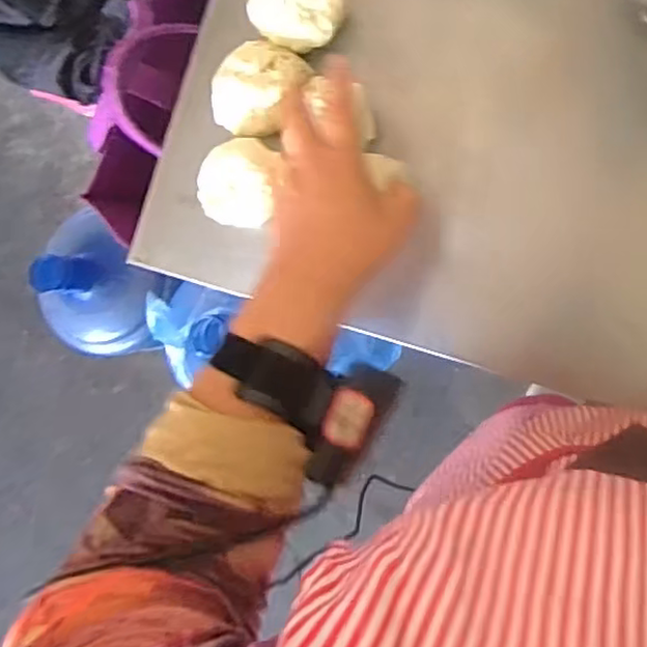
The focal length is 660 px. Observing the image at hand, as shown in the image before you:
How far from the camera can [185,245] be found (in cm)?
57.9

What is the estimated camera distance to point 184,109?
1.795 ft

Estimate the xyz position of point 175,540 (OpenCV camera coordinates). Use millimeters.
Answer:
(-65, 100, 361)

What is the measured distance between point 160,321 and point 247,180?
1.927ft

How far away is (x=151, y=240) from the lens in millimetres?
568

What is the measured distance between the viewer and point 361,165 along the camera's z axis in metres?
0.41

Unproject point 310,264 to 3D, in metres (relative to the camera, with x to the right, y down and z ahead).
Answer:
(-0.004, -0.037, 0.404)

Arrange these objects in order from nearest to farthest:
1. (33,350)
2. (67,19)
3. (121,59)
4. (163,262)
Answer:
(163,262) < (121,59) < (67,19) < (33,350)

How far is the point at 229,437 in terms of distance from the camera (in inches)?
14.79

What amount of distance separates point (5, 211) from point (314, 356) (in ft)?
4.53

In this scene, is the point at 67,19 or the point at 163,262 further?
the point at 67,19

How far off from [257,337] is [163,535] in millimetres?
105

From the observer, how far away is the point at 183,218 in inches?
22.54

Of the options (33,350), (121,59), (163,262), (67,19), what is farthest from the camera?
(33,350)

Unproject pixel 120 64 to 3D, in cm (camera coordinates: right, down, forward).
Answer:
(-18.0, -24.1, 63.2)

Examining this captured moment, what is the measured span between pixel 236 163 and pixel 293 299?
141mm

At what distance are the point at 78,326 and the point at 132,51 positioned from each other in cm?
58.3

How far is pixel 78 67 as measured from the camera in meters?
0.90

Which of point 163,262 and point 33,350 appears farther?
point 33,350

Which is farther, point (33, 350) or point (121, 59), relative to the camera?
point (33, 350)

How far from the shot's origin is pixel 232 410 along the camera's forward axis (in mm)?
381

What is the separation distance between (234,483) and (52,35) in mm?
763

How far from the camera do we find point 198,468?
0.37 m
